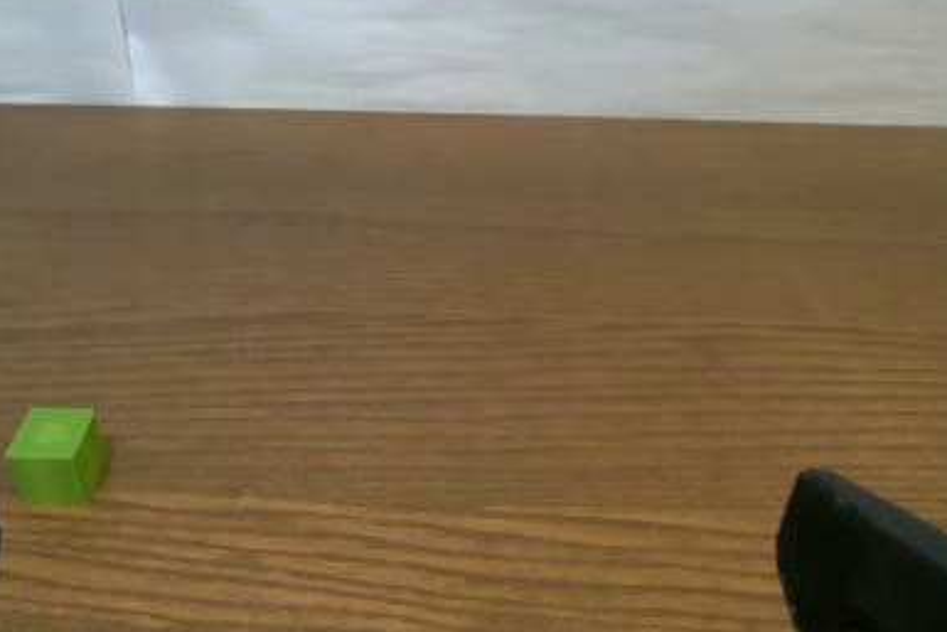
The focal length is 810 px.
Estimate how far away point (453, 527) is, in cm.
30.3
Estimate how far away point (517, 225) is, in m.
0.493
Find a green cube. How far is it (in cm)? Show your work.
Position in the image: (55, 456)
Opposite edges: (6, 457), (104, 457)
Apparent span = 104 − 6 = 98 px
Real span ≈ 3.6 cm
Distance = focal length × real span / apparent span = 810 × 3.6 / 98 = 29.8 cm
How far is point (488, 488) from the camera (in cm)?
31.9
